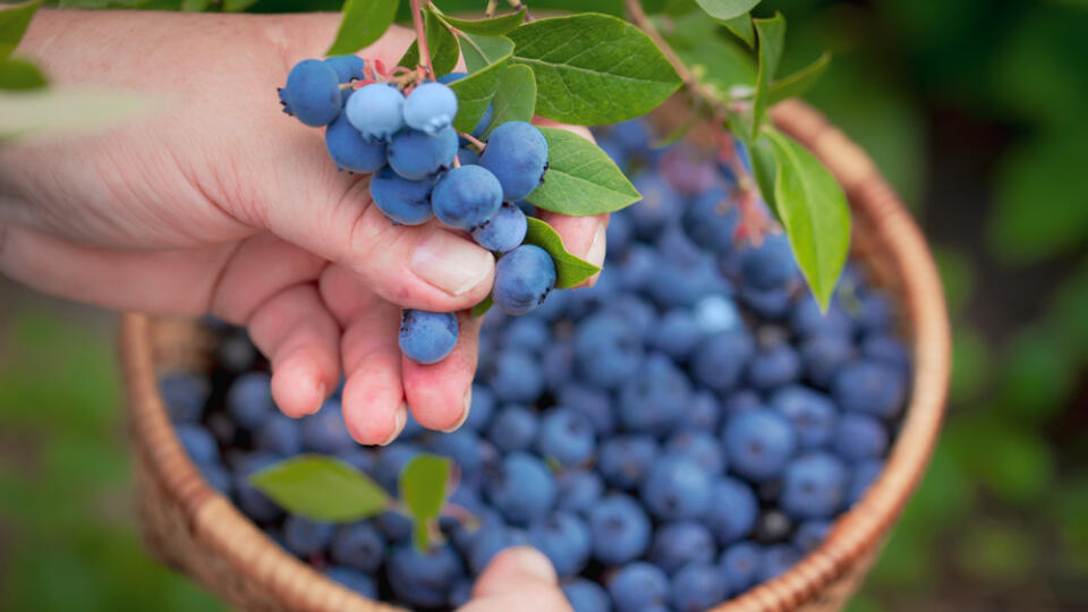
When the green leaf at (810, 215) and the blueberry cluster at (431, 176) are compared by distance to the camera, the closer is the blueberry cluster.
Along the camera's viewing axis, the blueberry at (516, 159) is 23.5 centimetres out.
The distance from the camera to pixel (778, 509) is 39.0 centimetres.
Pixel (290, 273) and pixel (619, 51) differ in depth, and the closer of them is pixel (619, 51).
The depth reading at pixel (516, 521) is 36.7 centimetres.
